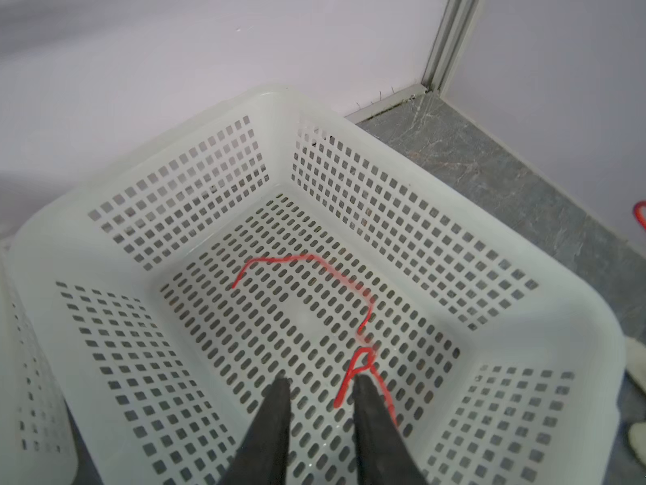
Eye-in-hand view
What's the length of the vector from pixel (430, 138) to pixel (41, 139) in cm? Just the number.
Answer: 45.0
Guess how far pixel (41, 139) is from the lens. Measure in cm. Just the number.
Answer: 24.2
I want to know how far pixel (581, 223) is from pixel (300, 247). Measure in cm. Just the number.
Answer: 34.6
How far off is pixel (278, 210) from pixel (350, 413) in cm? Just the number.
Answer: 20.8
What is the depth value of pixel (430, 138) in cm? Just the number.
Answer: 40.3
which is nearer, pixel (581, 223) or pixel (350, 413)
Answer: pixel (350, 413)
